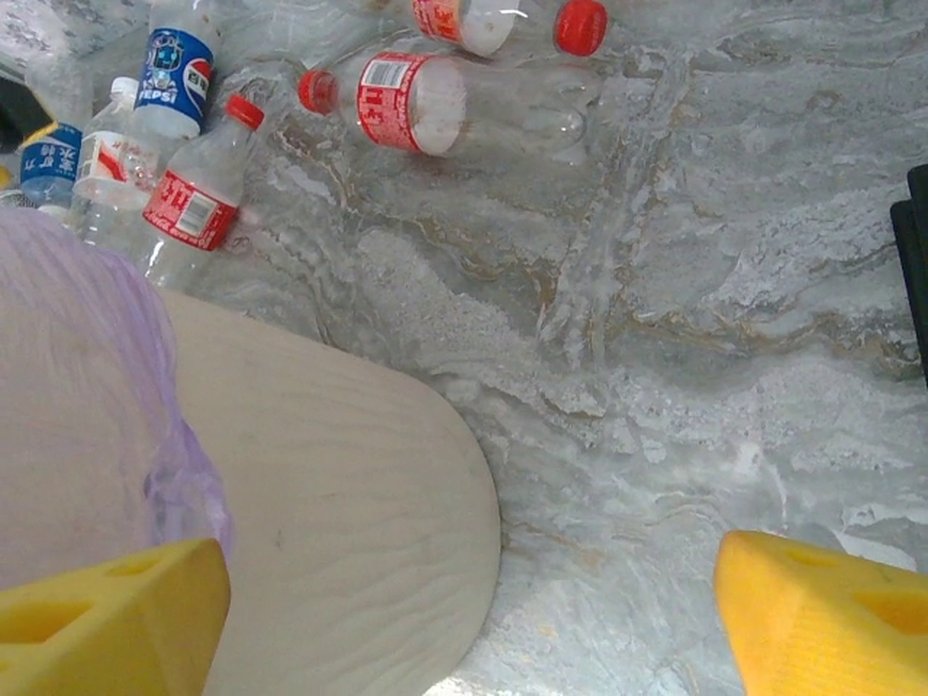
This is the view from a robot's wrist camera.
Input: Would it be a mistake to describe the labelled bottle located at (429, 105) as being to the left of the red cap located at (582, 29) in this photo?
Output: no
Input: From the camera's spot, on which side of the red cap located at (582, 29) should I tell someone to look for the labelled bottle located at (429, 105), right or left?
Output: left
